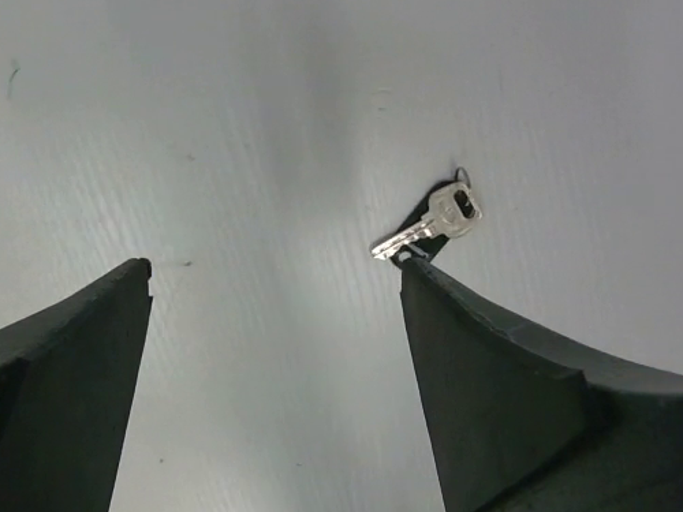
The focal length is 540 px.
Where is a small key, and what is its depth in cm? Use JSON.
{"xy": [454, 213], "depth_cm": 24.6}
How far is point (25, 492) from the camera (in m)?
0.077
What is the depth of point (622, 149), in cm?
24.1
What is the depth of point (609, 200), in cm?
24.6
